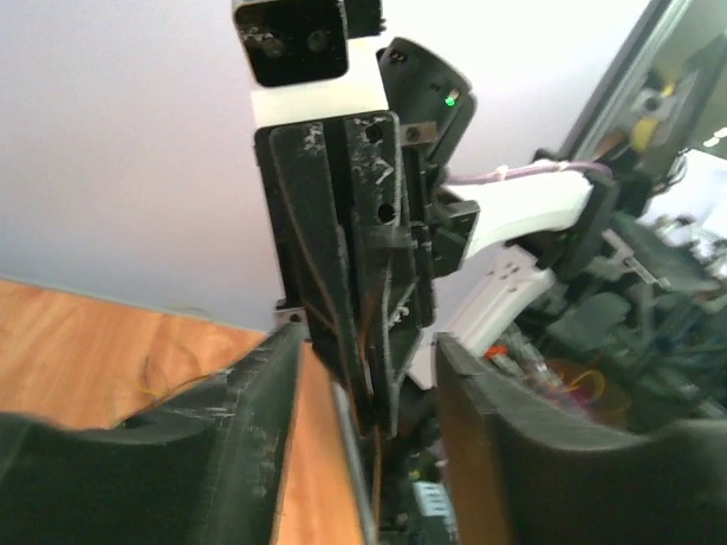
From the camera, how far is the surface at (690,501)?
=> 3.4 centimetres
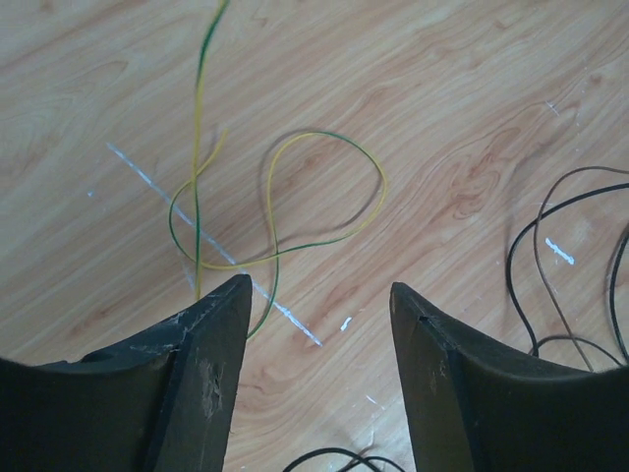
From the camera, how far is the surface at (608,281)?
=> 26.4 centimetres
